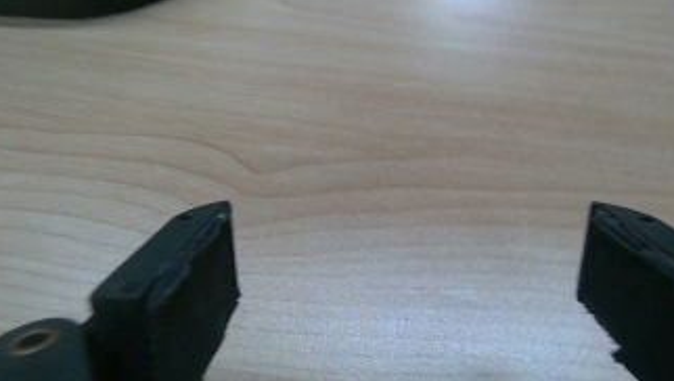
which is deeper the spot at <222, 289> or the spot at <541, 105>

the spot at <541, 105>

Give the depth of the spot at <543, 57> relative to the camera. Round it.

8 inches

distance from camera to the spot at <377, 137>? Round it.

7 inches

